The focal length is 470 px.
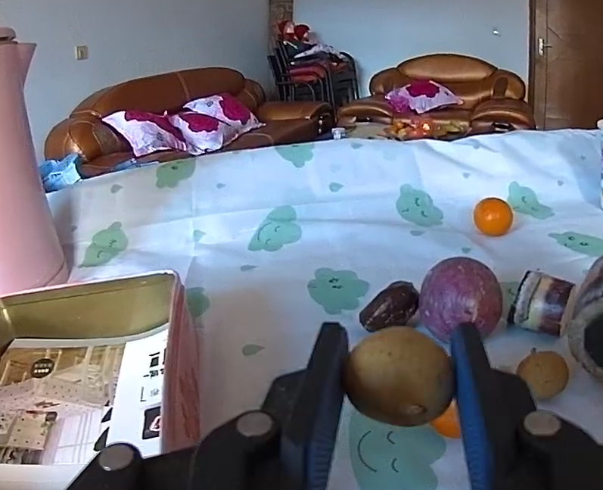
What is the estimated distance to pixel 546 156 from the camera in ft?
1.576

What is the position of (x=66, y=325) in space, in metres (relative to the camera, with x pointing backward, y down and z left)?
(-0.289, 0.056, 0.165)

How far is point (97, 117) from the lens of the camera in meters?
2.466

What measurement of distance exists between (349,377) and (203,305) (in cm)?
23.8

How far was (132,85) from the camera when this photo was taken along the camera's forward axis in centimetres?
277.8

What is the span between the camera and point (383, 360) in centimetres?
10.3

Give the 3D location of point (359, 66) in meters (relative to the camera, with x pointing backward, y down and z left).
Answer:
(-4.350, -1.776, -0.528)

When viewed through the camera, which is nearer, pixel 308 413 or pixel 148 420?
pixel 308 413

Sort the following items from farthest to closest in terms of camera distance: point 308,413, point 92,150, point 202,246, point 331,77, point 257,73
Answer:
point 257,73 → point 331,77 → point 92,150 → point 202,246 → point 308,413

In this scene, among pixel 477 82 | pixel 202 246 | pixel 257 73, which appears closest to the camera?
pixel 202 246

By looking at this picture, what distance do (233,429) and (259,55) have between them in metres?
4.716

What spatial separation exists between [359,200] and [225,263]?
0.156 meters

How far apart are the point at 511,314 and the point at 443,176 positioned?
0.818 feet

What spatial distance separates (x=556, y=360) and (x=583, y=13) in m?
4.495

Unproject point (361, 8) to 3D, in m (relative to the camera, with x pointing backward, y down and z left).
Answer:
(-4.129, -2.326, -0.510)

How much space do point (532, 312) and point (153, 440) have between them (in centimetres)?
22.1

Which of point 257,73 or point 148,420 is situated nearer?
point 148,420

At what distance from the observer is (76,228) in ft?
1.476

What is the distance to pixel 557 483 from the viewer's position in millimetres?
58

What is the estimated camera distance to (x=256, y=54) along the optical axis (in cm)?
432.0

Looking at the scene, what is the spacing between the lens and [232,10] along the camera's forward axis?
12.754ft

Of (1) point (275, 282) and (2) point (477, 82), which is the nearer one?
(1) point (275, 282)

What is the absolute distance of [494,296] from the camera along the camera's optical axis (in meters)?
0.239
